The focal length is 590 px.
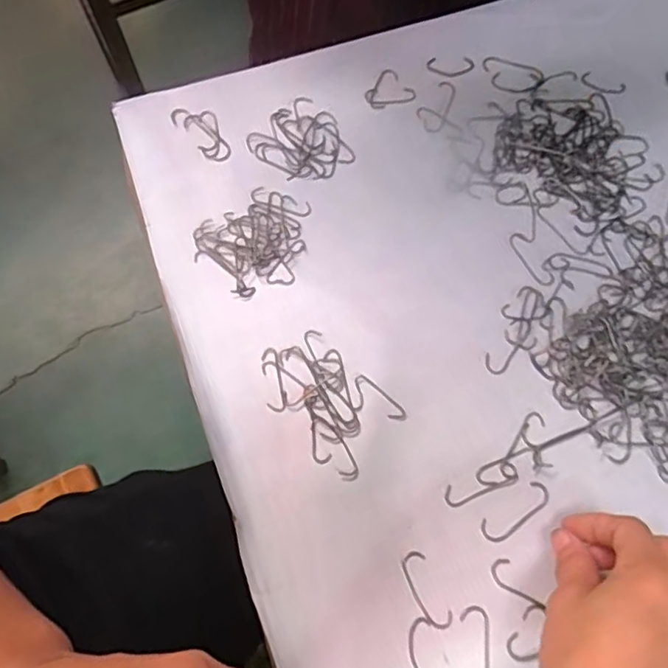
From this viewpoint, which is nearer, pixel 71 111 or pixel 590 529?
pixel 590 529

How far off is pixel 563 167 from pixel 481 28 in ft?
0.443

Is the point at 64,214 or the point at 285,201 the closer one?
the point at 285,201

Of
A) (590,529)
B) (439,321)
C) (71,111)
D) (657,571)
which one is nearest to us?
(657,571)

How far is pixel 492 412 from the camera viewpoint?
14.37 inches

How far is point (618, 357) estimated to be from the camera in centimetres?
37.5

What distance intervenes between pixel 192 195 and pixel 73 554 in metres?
0.259

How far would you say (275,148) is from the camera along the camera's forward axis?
1.385ft

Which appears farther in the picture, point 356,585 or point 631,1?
point 631,1

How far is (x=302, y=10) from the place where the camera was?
48.4 cm

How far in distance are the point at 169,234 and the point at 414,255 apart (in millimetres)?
165

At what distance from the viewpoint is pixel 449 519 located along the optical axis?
0.343m

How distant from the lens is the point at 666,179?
42.3 cm

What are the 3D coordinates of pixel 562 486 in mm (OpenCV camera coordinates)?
(136, 90, 351)

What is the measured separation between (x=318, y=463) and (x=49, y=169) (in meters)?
1.282

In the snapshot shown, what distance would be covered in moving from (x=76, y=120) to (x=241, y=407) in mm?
1224

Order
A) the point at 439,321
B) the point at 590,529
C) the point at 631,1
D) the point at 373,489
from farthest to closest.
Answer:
the point at 631,1, the point at 439,321, the point at 373,489, the point at 590,529

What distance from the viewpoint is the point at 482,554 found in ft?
1.109

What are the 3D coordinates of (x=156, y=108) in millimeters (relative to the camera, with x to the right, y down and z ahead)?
(-130, -166, 434)

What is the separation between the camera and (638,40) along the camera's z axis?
0.462m

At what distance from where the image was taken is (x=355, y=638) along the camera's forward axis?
32.0 cm

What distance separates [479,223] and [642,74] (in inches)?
7.38

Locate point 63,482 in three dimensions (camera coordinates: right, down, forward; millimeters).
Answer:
(-232, 127, 505)
